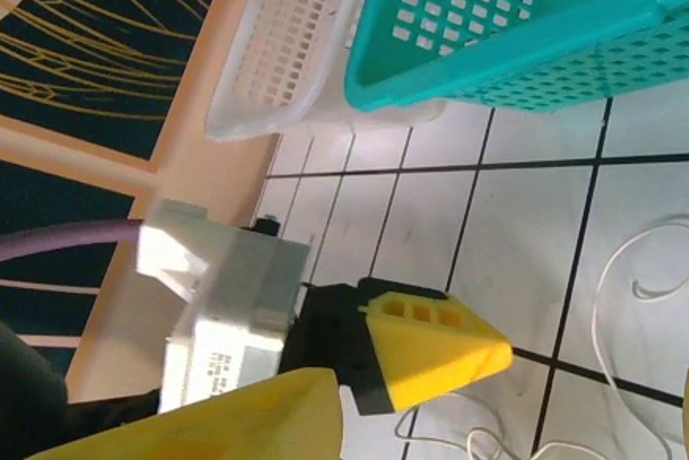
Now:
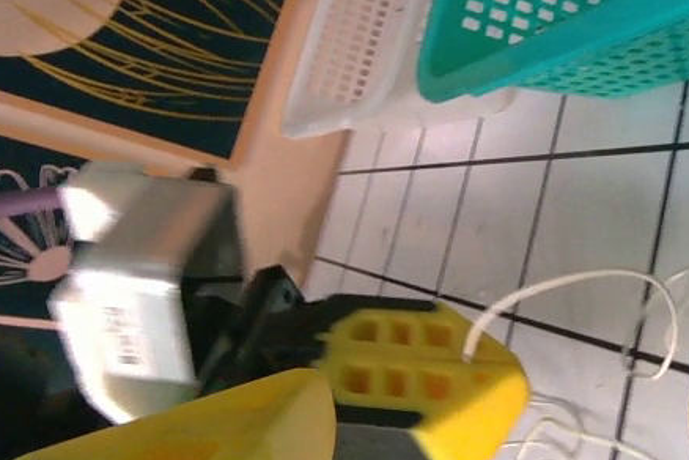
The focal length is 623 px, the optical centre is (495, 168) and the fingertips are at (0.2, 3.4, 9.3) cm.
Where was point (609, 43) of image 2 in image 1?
[531, 61]
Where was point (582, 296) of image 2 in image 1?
[507, 300]
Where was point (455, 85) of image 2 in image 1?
[384, 94]
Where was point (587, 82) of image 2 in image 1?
[513, 96]
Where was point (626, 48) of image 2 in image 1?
[551, 65]
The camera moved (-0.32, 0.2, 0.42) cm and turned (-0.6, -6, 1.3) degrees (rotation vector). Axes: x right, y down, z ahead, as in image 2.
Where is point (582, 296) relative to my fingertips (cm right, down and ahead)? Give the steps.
In image 1: (507, 300)
Lens distortion: small
With the camera's turn undone = (507, 300) rotated by (0.6, 6, -1.3) degrees = (575, 293)
Disparity in x = 575 - 582 = -7 px, too small to triangulate
Estimated depth ≈ 32.5 cm
Right of the camera = (x - centre x) × depth / focal length = (582 - 495) × 32.5 / 623 = 4.5 cm
Down from the camera = (y - centre y) × depth / focal length = (296 - 168) × 32.5 / 623 = 6.7 cm
Offset = (right, down, depth) - fingertips = (4.5, 6.7, 32.5) - (0.2, 3.4, 9.3) = (4.3, 3.3, 23.2) cm
If I closed now, would that point be between the fingertips? no
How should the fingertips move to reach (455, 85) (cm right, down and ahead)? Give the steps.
In image 1: (384, 94)
Lens distortion: small
With the camera's turn undone = (384, 94) rotated by (0.6, 6, -1.3) degrees = (449, 90)
Disparity in x = 449 - 455 = -6 px, too small to triangulate
Estimated depth ≈ 28.0 cm
Right of the camera = (x - centre x) × depth / focal length = (455 - 495) × 28.0 / 623 = -1.8 cm
Down from the camera = (y - centre y) × depth / focal length = (85 - 168) × 28.0 / 623 = -3.7 cm
Offset = (right, down, depth) - fingertips = (-1.8, -3.7, 28.0) - (0.2, 3.4, 9.3) = (-2.0, -7.1, 18.7) cm
If I closed now, would that point be between the fingertips? no
